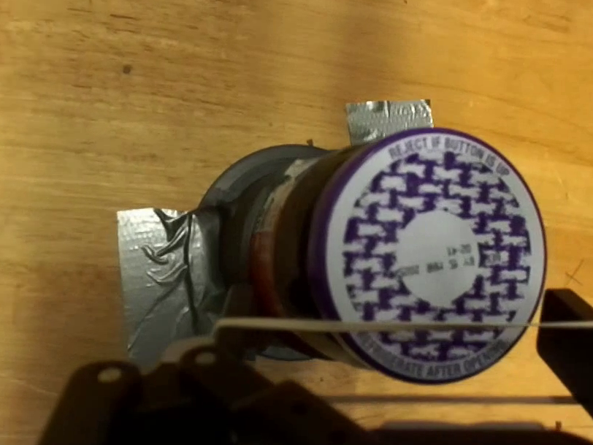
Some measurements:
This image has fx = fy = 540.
camera distance difference pixel (202, 57) vs pixel (393, 178): 116 mm
pixel (578, 408) distance from lens: 307 mm
Euclidean distance pixel (56, 242) to pixel (13, 405): 71 mm
pixel (13, 405) camera range: 227 mm
distance from camera to pixel (118, 318): 240 mm
